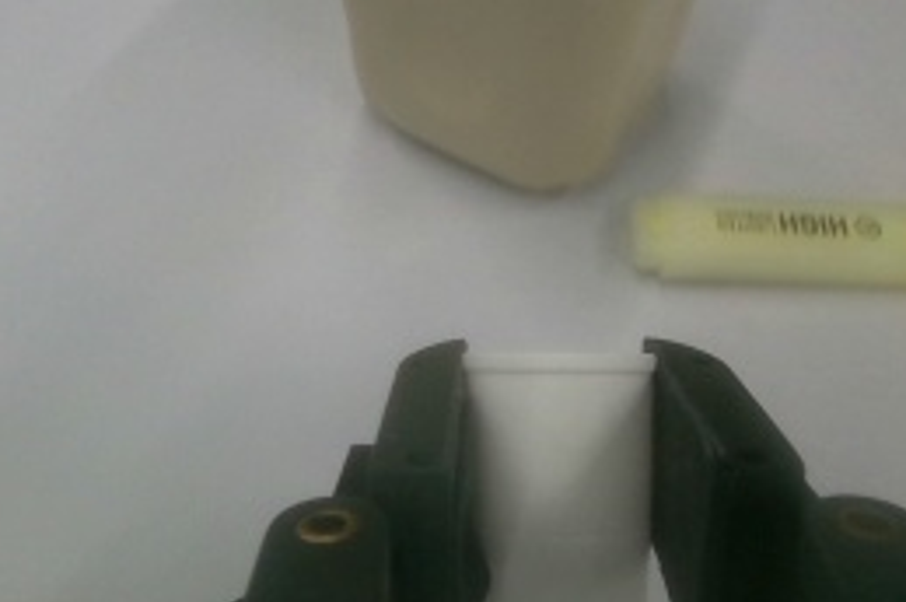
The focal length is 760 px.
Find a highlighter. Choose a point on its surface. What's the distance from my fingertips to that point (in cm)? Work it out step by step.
Where the fingertips would meet: at (548, 408), depth: about 11.4 cm
Highlighter: at (774, 243), depth: about 20.3 cm
Forward = object depth - fingertip depth = 20.3 - 11.4 = 8.9 cm
Right of the fingertips: about 6.8 cm
Down from the fingertips: about -3.8 cm
Total distance = sqrt(forward^2 + right^2 + down^2) = sqrt(8.9^2 + 6.8^2 + (-3.8)^2) = 11.8 cm
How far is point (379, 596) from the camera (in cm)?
6.2
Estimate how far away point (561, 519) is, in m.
0.09
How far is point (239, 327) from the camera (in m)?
0.20
